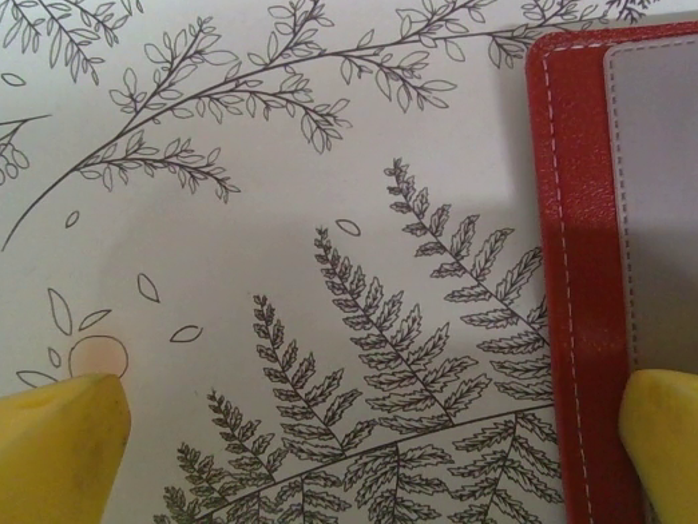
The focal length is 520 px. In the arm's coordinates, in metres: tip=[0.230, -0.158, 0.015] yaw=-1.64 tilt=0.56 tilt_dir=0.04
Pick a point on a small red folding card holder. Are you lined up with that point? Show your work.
Small red folding card holder: at (585, 239)
Going straight down, the gripper lands at: (385, 386)
Offset right in the picture ≈ 0.036 m
Offset up in the picture ≈ 0.027 m
Picture right, in the arm's axes = (cos(yaw), sin(yaw)) = (cos(-1.64), sin(-1.64)) = (-0.069, -0.998)
Picture up, in the arm's axes = (-sin(yaw), cos(yaw)) = (0.998, -0.069)
Move = offset right × picture right + offset up × picture up = 0.036 × (-0.069, -0.998) + 0.027 × (0.998, -0.069) = (0.024, -0.038) m
Target = tip + move = (0.230, -0.158) + (0.024, -0.038) = (0.254, -0.196) m
Distance to move = √(0.024² + (-0.038)²) = 0.045 m
Lined up (within 0.02 m)? 0.045 ≥ 0.02, so no
